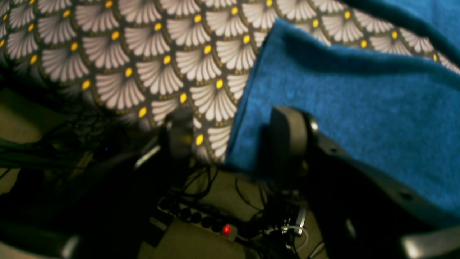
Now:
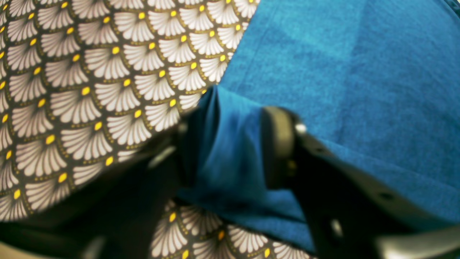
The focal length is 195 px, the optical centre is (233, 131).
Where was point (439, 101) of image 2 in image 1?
out of view
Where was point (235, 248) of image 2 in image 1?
[361, 27]
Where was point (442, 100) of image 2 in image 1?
out of view
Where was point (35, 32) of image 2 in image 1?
out of view
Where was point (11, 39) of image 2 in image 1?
out of view
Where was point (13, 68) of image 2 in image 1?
out of view
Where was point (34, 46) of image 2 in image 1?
out of view
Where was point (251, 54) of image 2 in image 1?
out of view
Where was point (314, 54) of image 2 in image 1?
out of view
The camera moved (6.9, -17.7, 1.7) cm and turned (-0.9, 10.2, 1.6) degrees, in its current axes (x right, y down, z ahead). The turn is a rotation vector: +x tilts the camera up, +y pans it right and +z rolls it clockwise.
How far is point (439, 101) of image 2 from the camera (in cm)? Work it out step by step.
Match in image 1: out of view, so can't triangulate
Estimated depth ≈ 24.9 cm
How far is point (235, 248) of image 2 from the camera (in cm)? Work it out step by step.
Match in image 1: (361, 27)
Lens distortion: small
With the camera's turn undone = (361, 27) rotated by (0.9, -10.2, -1.6) degrees = (314, 30)
Shift in y = 30 − 248 = -218 px
Pixels from centre = 30 − 131 = -101 px
Depth = (focal length × move down − pixels from centre × move ahead) / shift = (195 × (-17.7) − (-101) × 1.7) / (-218) = (-3451.5 − (-171.7)) / (-218) = -3279.8 / (-218) = 15.0 cm
